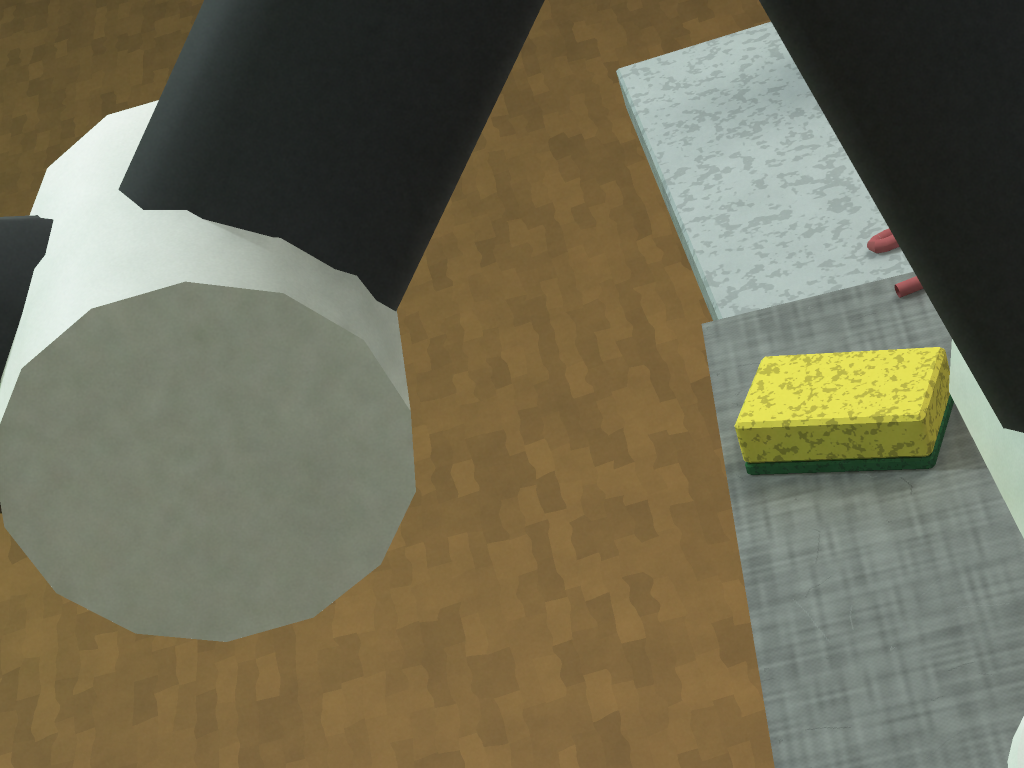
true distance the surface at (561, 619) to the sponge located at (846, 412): 1245 millimetres
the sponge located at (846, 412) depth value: 1089 millimetres
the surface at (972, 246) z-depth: 707 millimetres
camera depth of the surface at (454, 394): 2702 millimetres
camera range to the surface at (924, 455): 1082 millimetres
